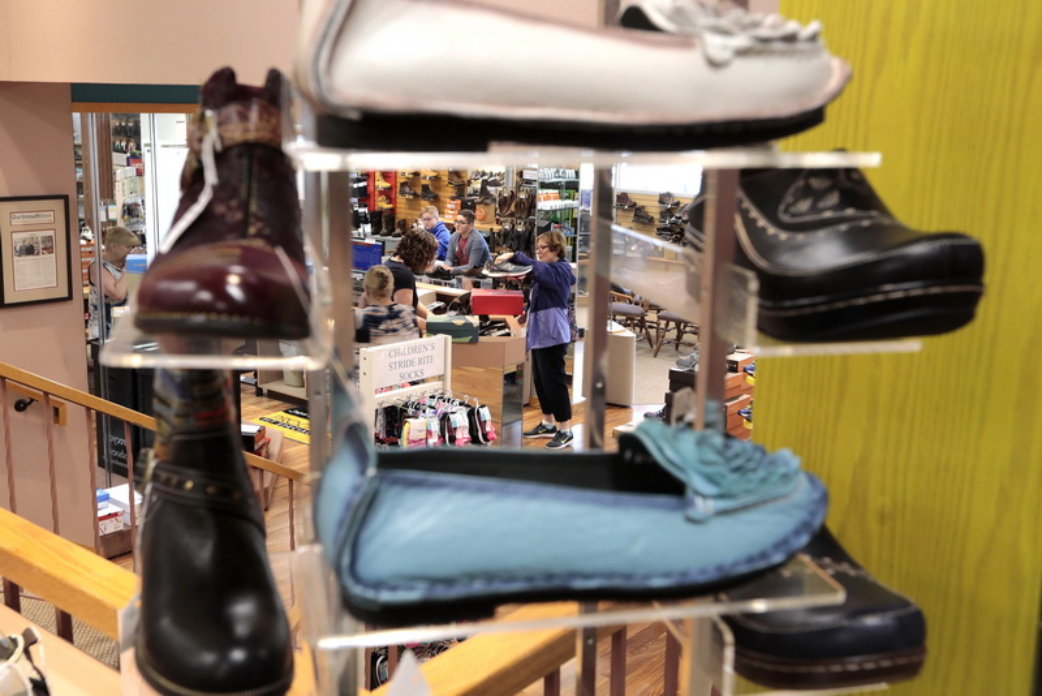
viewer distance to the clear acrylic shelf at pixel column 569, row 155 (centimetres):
80
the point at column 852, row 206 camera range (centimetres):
85
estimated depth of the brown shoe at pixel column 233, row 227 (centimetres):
79
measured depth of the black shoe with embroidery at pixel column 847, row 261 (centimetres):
80
